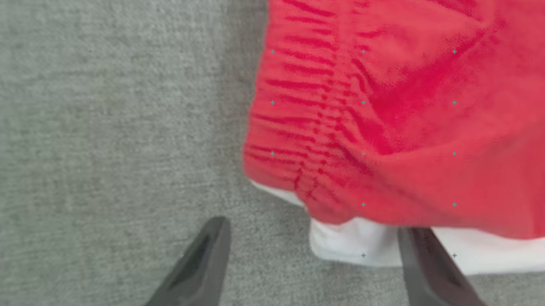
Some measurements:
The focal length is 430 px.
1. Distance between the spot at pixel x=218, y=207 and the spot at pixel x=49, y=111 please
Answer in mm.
39
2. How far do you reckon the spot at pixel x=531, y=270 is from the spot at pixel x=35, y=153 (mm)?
130
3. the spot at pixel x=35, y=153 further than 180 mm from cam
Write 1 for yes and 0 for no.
0
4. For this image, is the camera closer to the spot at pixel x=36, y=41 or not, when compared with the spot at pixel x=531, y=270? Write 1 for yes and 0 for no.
1
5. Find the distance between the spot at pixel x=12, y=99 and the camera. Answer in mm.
90
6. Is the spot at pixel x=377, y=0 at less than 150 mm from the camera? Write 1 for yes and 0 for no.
1
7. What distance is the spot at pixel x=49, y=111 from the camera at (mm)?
91
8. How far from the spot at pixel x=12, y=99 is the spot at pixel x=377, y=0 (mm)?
76
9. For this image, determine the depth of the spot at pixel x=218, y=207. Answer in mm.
97
